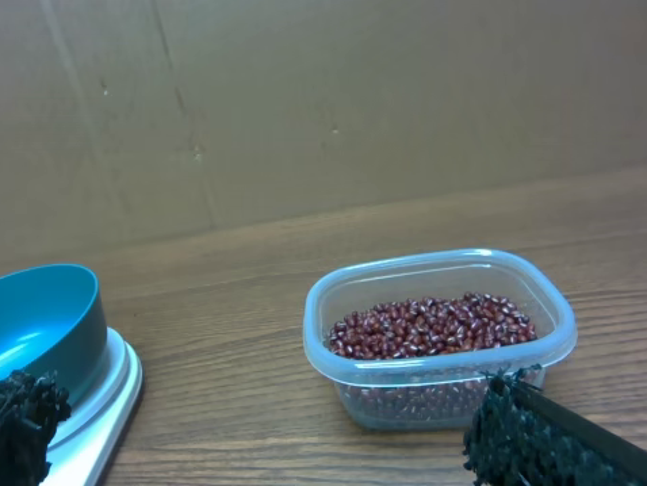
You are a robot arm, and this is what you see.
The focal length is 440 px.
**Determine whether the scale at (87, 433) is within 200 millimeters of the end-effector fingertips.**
no

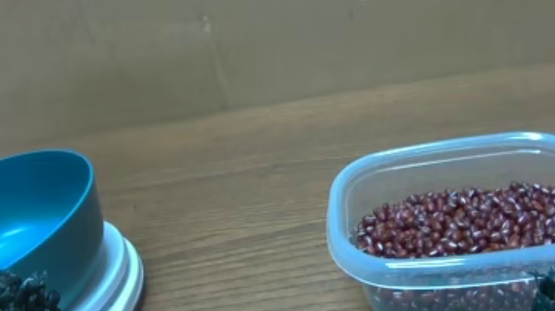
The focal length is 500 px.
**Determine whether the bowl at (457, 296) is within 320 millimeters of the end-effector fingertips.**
yes

